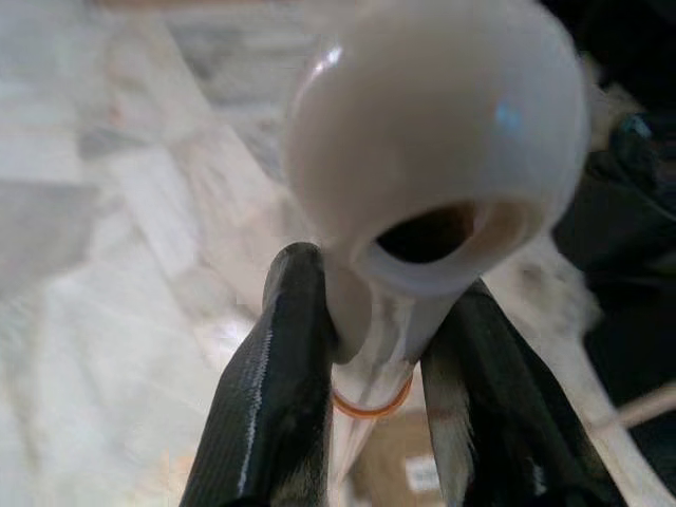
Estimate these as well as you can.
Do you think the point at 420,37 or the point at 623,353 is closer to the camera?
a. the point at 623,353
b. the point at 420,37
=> b.
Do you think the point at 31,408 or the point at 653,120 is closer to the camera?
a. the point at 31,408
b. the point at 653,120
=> a.
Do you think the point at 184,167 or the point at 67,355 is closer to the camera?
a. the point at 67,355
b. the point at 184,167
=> a.
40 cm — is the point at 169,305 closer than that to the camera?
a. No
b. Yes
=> a.
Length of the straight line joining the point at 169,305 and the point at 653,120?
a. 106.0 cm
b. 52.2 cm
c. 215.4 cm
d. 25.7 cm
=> a.
